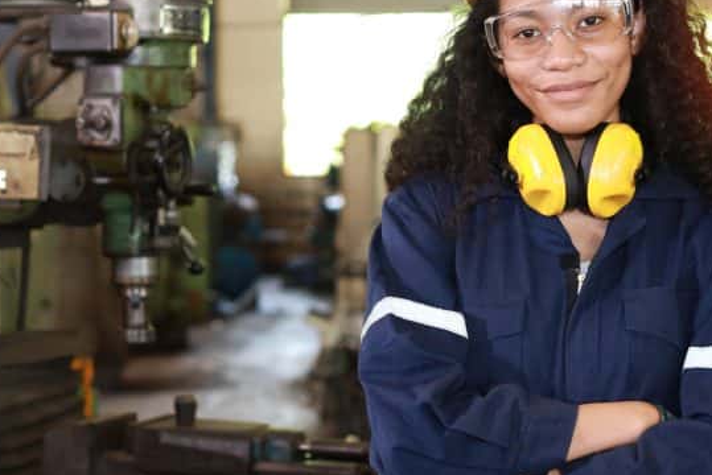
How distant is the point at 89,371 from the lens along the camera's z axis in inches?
117

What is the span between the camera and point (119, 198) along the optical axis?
8.22 ft

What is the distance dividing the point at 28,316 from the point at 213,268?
453 cm

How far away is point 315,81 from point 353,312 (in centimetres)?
677

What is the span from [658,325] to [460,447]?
222 millimetres

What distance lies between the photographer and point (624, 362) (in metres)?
1.42

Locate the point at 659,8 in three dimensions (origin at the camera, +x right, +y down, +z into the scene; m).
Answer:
(0.30, -0.23, 1.56)

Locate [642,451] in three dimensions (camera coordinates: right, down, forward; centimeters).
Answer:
(24, 18, 134)

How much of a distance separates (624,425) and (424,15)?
10.8 meters

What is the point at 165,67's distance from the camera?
2532 millimetres

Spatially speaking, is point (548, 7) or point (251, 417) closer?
point (548, 7)

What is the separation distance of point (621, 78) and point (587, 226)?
0.14m

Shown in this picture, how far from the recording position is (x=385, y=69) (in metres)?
12.2

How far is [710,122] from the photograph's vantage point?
5.07 feet

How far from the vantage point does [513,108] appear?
159cm

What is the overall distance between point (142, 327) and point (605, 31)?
127 centimetres

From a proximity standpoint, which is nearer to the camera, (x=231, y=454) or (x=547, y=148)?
(x=547, y=148)

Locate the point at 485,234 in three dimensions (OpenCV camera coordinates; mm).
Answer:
(120, -3, 1462)

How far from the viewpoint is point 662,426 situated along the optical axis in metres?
1.35

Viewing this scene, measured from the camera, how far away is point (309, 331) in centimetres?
935

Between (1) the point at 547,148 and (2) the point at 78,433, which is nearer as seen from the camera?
(1) the point at 547,148

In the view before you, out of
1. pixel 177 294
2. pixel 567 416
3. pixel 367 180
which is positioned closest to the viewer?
pixel 567 416

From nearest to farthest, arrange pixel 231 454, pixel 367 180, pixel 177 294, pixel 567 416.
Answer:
1. pixel 567 416
2. pixel 231 454
3. pixel 367 180
4. pixel 177 294
